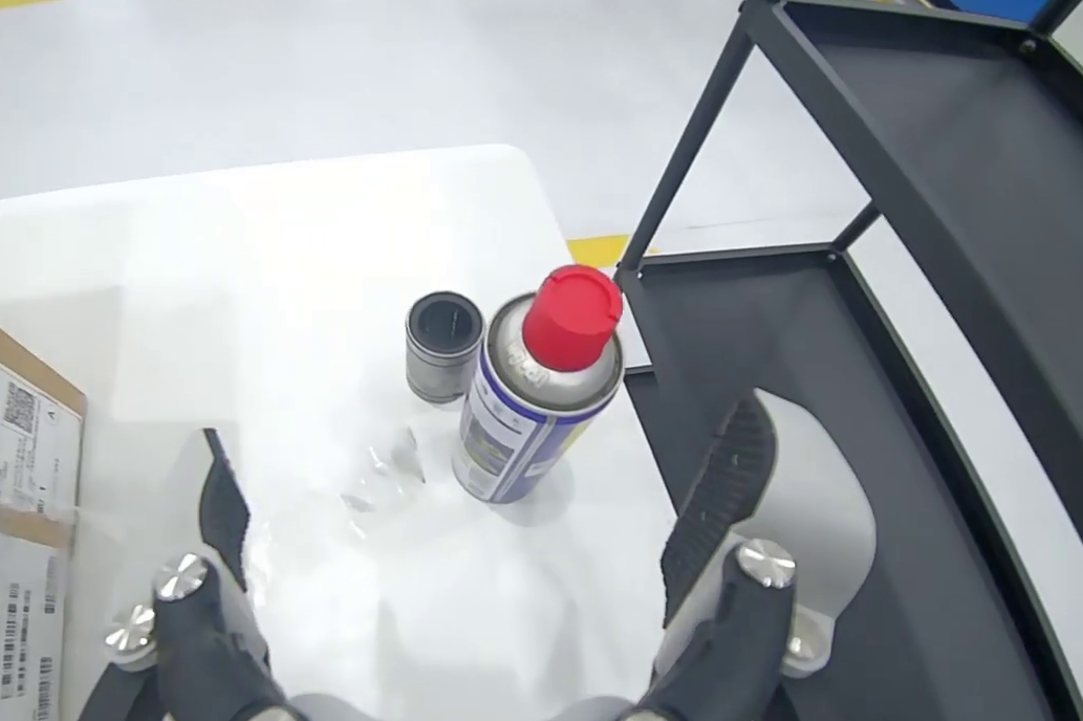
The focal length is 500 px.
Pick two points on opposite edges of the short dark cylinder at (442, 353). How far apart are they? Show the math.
Real size ≈ 8.0 cm
Edge pixels: (440, 404), (446, 291)
Apparent size = √((446 − 440)² + (404 − 291)²) = 113 px
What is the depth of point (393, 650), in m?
0.302
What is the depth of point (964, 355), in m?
1.249
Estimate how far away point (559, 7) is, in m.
1.856
